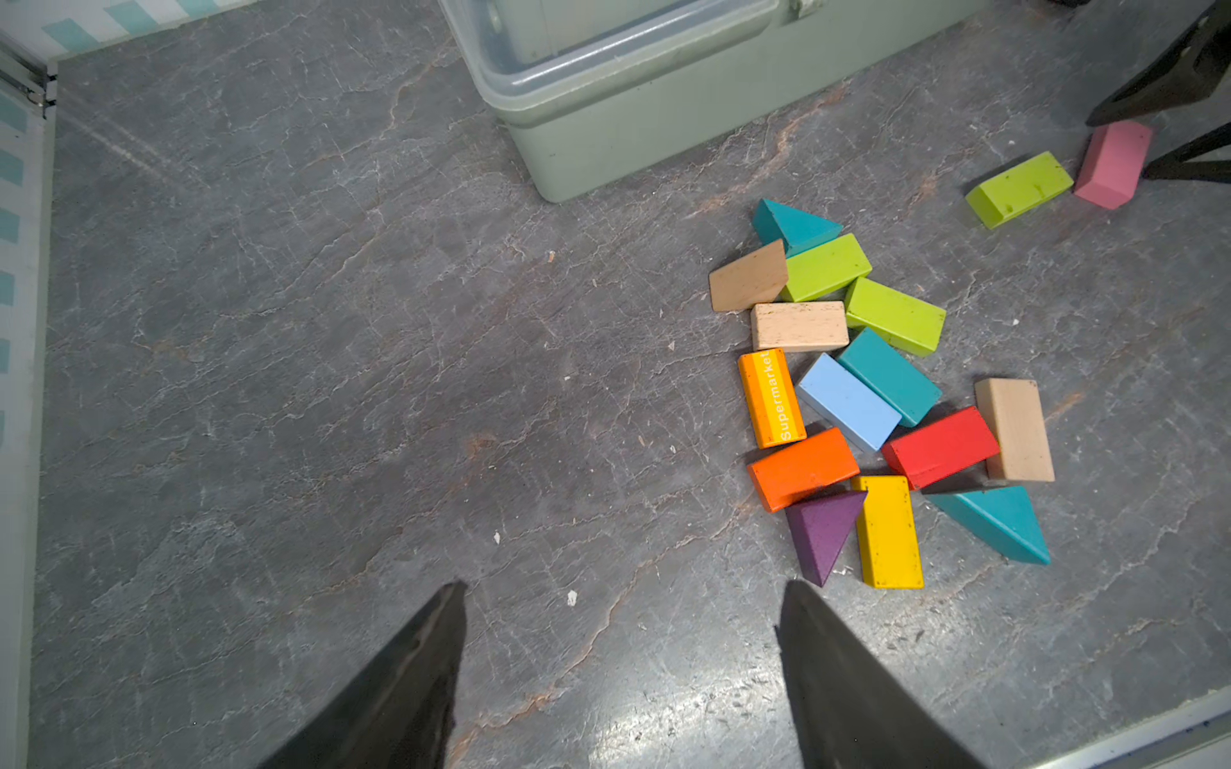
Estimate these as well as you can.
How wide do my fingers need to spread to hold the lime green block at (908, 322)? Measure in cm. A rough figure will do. 3 centimeters
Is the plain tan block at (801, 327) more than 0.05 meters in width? nope
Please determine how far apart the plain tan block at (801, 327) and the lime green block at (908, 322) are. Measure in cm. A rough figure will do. Estimated: 7 centimeters.
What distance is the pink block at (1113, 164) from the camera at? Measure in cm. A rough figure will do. The camera is 31 centimeters from the pink block at (1113, 164).
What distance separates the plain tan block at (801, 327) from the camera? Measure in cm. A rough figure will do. Approximately 29 centimeters.
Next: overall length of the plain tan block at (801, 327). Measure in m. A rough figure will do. Estimated 0.06 meters.
